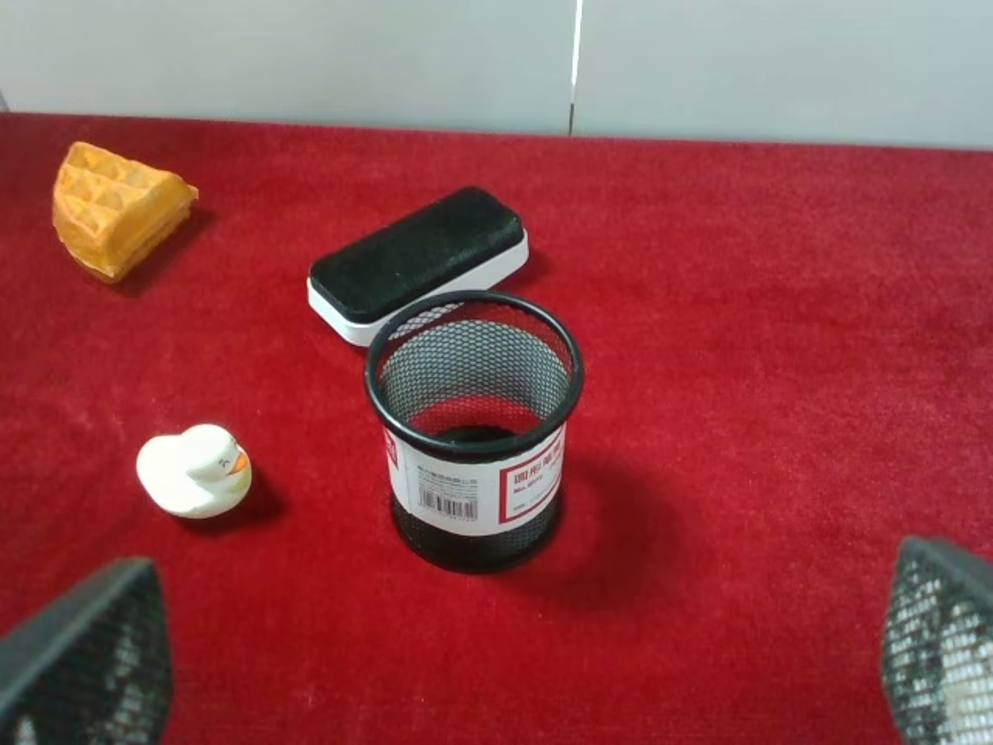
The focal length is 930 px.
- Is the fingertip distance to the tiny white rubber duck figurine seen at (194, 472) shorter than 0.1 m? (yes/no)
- No.
